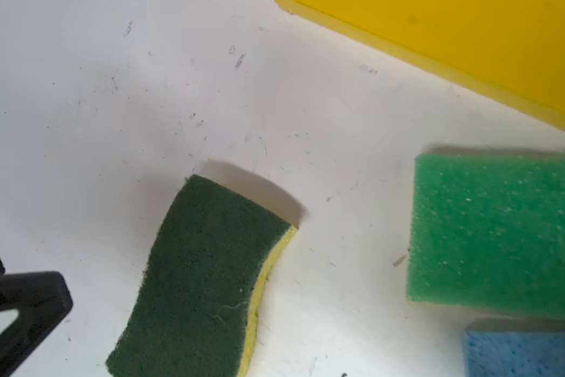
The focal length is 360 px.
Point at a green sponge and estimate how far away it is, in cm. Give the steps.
Pixel: (551, 237)
Edge pixels: (552, 319), (564, 153)
Apparent size = sqrt((564 - 552)**2 + (319 - 153)**2) = 166 px
Actual size ~ 6.8 cm
Distance from the camera = focal length * actual size / apparent size = 360 * 6.8 / 166 = 14.7 cm
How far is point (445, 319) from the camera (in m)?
0.179
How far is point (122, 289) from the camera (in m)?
0.229
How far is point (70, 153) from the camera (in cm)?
25.6
